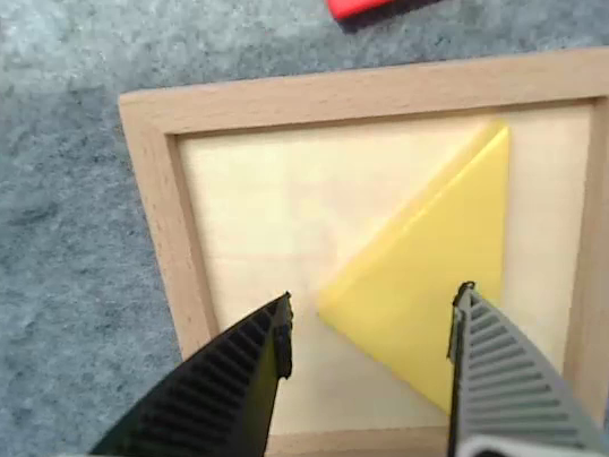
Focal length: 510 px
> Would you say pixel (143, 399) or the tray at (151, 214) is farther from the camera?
As for pixel (143, 399) and the tray at (151, 214), the farther away is the tray at (151, 214).
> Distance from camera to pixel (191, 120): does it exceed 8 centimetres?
Yes
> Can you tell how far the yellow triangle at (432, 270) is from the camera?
The distance from the camera to the yellow triangle at (432, 270) is 13.1 centimetres.
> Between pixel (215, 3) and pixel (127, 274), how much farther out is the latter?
Along the optical axis, pixel (127, 274) is offset behind pixel (215, 3) by 2.8 centimetres.
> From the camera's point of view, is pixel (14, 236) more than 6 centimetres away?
Yes
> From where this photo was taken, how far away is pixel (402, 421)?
The camera sees pixel (402, 421) at a depth of 16.0 centimetres.
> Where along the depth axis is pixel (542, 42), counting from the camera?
The scene depth at pixel (542, 42) is 11.7 centimetres.
